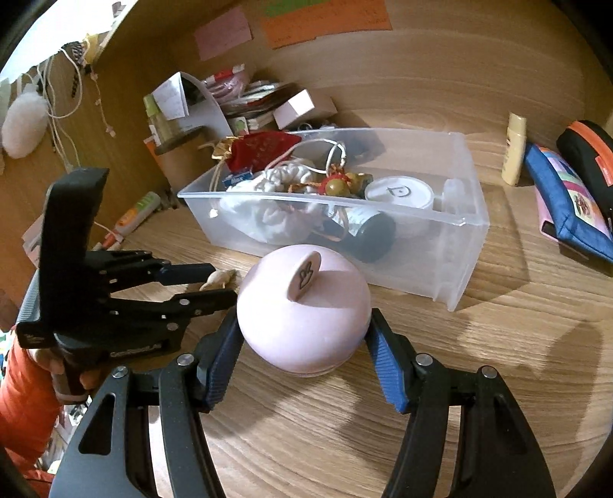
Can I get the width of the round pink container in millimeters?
Roughly 58mm.
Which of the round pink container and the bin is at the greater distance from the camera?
The bin.
